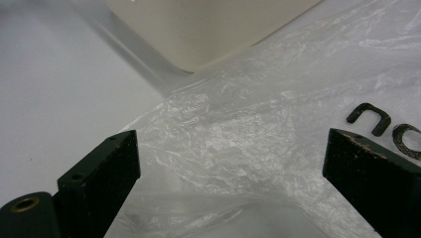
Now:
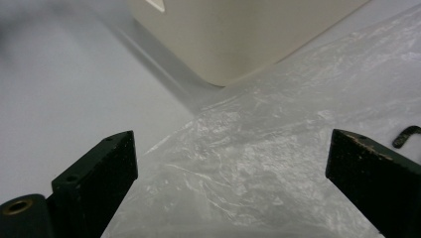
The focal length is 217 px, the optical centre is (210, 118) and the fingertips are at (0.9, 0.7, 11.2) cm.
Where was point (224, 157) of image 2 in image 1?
[193, 135]
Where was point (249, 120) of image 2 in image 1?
[217, 101]
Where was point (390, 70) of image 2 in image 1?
[349, 55]
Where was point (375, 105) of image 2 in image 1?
[333, 85]
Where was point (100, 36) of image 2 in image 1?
[77, 27]
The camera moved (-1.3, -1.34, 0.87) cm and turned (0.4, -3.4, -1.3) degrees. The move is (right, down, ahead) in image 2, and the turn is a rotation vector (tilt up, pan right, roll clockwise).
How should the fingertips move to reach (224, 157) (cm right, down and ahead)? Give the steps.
Match in image 1: (193, 135)
Lens distortion: small
Corrected for the turn = (193, 135) rotated by (-0.4, 3.4, 1.3) degrees = (206, 136)
Parallax in y = 136 - 157 = -21 px
Pixels from centre = 136 - 118 = 18 px
Depth = (focal length · move down - pixels from centre · move ahead) / parallax = (217 · (-1.34) - 18 · 0.87) / (-21) = (-290.78 - 15.66) / (-21) = -306.44 / (-21) = 14.6 cm
Right of the camera = (x - centre x) · depth / focal length = (224 - 210) · 14.6 / 217 = 0.9 cm
Down from the camera = (y - centre y) · depth / focal length = (157 - 118) · 14.6 / 217 = 2.6 cm
Offset = (right, down, depth) - fingertips = (0.9, 2.6, 14.6) - (0.9, 0.7, 11.2) = (0.0, 1.9, 3.4) cm
Between the fingers? no
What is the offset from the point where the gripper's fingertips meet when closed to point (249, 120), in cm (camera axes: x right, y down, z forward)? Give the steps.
Match in image 1: (217, 101)
Lens distortion: small
Corrected for the turn = (217, 101) rotated by (-0.4, 3.4, 1.3) degrees = (230, 103)
Parallax in x = 230 - 249 = -19 px
Pixels from centre = 230 - 210 = 20 px
Depth = (focal length · move right - pixels from centre · move ahead) / parallax = (217 · (-1.3) - 20 · 0.87) / (-19) = (-282.1 - 17.4) / (-19) = -299.5 / (-19) = 15.8 cm
Right of the camera = (x - centre x) · depth / focal length = (249 - 210) · 15.8 / 217 = 2.8 cm
Down from the camera = (y - centre y) · depth / focal length = (120 - 118) · 15.8 / 217 = 0.1 cm
Offset = (right, down, depth) - fingertips = (2.8, 0.1, 15.8) - (0.9, 0.7, 11.2) = (1.9, -0.6, 4.6) cm
Between the fingers? no
